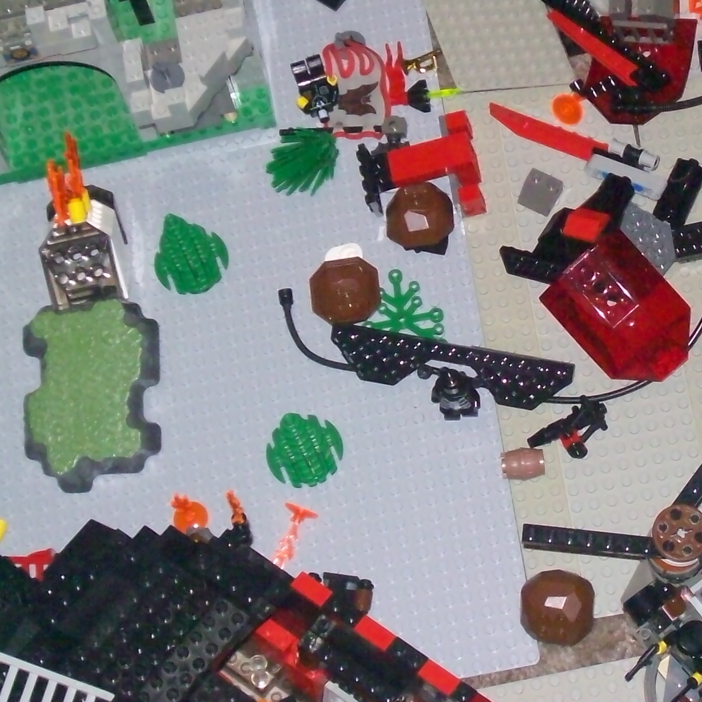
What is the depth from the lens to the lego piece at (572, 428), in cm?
119.2
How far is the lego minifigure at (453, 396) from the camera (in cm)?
119.1
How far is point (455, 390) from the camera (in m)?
1.18
